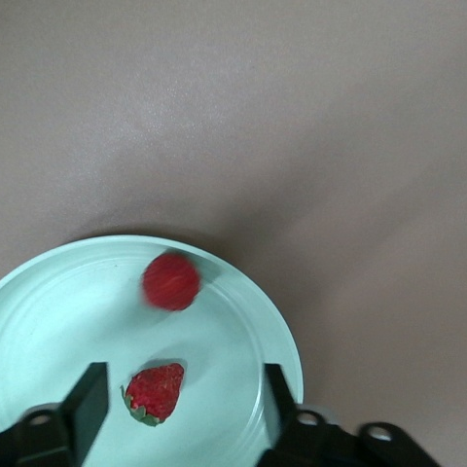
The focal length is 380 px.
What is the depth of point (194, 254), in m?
0.201
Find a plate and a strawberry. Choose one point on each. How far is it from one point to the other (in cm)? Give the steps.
Plate: at (68, 310), depth ≈ 21.8 cm
Strawberry: at (151, 394), depth ≈ 20.9 cm
Offset in the image plane ≈ 6.7 cm
Depth offset = 21.8 - 20.9 = 0.9 cm
Straight-line distance = √(offset in the image plane² + depth offset²) = √(6.7² + 0.9²) = 6.8 cm
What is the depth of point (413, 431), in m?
0.259
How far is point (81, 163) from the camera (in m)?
0.211
